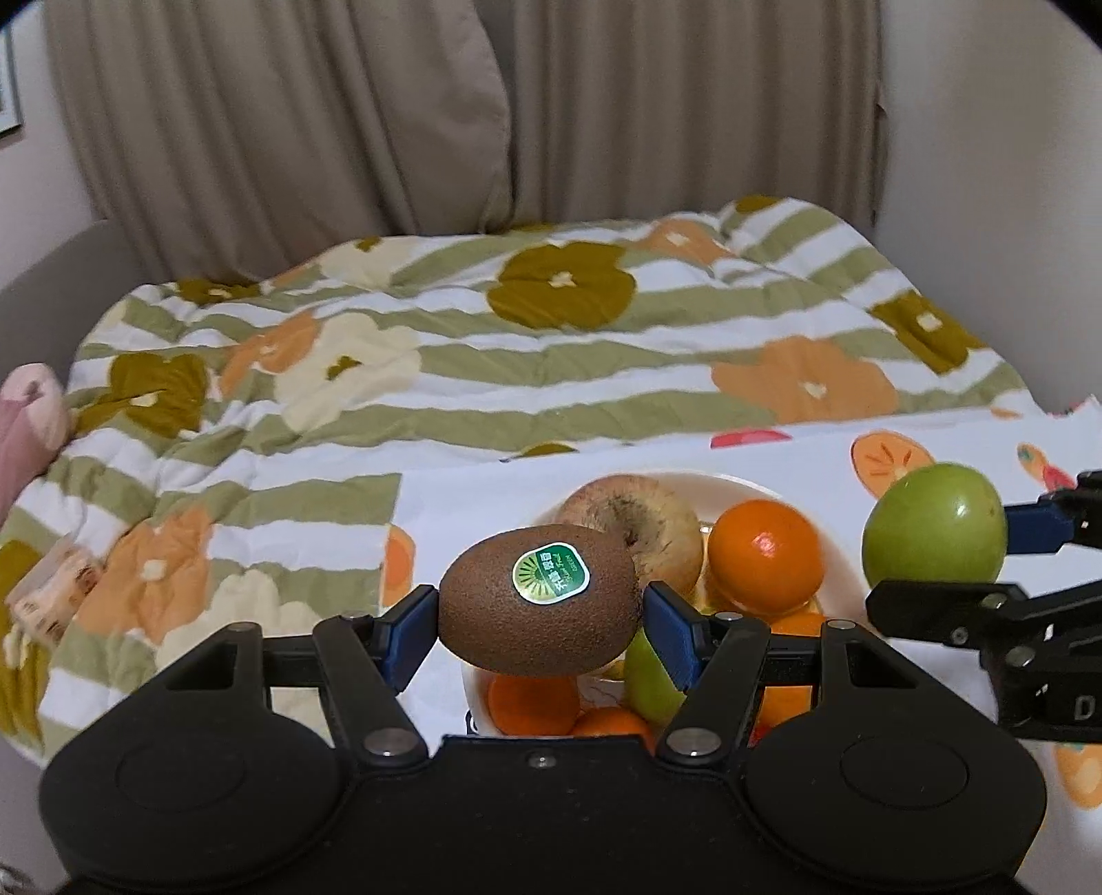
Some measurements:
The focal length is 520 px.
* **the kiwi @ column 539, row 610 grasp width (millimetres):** 59
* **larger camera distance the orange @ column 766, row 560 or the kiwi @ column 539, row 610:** orange
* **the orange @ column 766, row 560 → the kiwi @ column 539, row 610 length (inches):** 5.2
